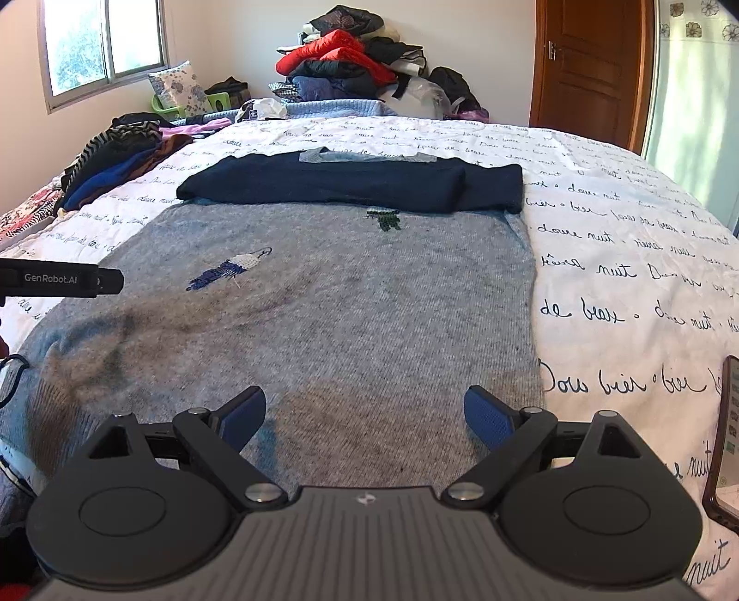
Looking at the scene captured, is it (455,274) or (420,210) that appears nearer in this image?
(455,274)

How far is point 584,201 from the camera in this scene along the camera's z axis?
36.9cm

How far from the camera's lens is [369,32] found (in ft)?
5.476

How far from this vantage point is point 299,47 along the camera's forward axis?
163.9cm

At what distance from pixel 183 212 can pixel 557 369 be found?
1.411ft

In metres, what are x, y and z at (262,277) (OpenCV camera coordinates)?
(-0.081, -0.024, 0.264)

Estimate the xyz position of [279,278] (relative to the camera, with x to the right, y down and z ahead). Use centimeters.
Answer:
(-6.6, -2.3, 26.0)

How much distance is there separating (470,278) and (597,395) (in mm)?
127

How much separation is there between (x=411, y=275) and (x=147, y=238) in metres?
0.302

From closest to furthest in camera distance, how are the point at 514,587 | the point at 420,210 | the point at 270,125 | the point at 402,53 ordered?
the point at 514,587 → the point at 420,210 → the point at 270,125 → the point at 402,53

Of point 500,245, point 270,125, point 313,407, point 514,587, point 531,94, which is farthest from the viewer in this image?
point 531,94

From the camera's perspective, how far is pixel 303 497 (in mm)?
54

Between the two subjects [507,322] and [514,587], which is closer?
[514,587]

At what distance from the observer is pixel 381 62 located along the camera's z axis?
171.3cm

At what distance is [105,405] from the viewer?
0.160 meters

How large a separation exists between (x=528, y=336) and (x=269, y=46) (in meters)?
3.054

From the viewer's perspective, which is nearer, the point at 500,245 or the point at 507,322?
the point at 507,322

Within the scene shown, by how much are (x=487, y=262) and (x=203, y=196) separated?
0.353 meters

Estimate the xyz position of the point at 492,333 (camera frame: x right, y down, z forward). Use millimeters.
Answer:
(78, 16, 204)

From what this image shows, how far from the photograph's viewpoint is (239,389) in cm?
17.8

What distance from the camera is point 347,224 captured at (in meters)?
0.322

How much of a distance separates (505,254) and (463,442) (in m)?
0.183

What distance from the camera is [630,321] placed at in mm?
206
